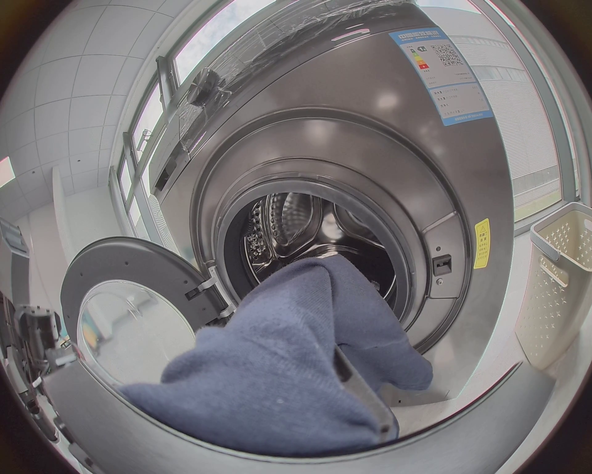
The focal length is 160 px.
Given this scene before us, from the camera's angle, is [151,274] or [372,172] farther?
[151,274]

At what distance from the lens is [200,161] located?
0.213 meters

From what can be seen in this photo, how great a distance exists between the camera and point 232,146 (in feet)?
0.607

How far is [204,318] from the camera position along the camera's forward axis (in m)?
0.275

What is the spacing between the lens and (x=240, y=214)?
0.775ft

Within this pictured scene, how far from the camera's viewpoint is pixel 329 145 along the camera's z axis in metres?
0.145

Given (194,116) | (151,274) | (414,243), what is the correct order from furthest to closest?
(151,274), (194,116), (414,243)

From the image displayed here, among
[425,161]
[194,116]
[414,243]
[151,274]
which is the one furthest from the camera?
[151,274]

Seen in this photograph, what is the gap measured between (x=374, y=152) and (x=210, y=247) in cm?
30.3

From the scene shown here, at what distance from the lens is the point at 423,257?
5.65 inches

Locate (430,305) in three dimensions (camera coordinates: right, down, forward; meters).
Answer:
(0.166, 0.086, 0.153)

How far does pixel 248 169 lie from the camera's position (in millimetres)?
194

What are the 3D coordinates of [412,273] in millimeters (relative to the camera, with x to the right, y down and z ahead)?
(128, 41, 152)

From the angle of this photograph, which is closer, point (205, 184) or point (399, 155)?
point (399, 155)

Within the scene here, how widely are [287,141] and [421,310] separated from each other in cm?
26.0

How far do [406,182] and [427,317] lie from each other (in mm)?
173

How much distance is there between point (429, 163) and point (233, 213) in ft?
0.792

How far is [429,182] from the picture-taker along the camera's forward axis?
118 mm

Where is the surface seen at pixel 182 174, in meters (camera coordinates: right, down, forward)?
(-0.208, -0.112, 0.241)

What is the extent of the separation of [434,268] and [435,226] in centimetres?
4.9

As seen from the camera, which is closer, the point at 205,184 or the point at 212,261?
the point at 205,184

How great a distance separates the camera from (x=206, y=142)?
0.634 feet

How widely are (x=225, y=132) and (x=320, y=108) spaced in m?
0.126
